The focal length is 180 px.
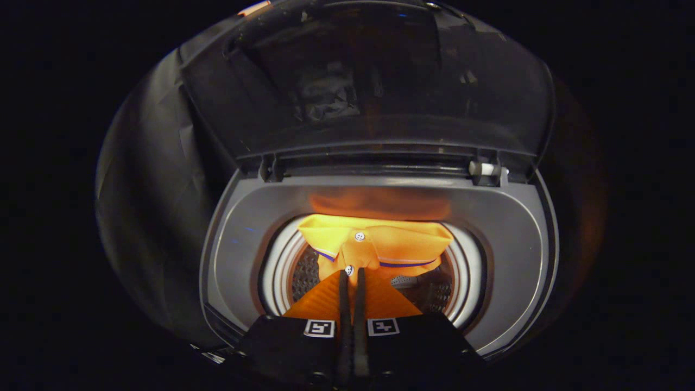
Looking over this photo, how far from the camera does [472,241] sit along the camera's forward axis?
15.6 cm

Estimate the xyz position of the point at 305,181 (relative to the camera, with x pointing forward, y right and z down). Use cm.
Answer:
(16.5, -4.5, -2.3)

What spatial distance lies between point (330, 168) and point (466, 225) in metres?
0.15

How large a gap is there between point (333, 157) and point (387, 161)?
0.05 metres

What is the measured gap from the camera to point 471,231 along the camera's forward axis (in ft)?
0.51

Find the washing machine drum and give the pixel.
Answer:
(304, 277)

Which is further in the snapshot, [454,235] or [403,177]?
[454,235]

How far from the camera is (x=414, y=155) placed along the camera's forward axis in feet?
0.45

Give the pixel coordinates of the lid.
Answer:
(380, 81)

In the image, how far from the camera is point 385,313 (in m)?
0.08

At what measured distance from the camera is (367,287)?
4.52 inches

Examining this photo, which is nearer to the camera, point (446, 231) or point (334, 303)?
point (334, 303)

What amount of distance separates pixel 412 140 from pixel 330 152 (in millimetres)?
72

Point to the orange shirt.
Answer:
(380, 244)

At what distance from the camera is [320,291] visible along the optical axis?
0.11 metres

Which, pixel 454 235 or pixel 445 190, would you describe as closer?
pixel 445 190

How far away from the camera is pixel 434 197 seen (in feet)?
0.46

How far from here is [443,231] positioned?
6.53 inches

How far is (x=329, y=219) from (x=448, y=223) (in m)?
0.13

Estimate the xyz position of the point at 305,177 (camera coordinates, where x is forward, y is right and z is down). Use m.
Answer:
(0.167, -0.046, -0.028)
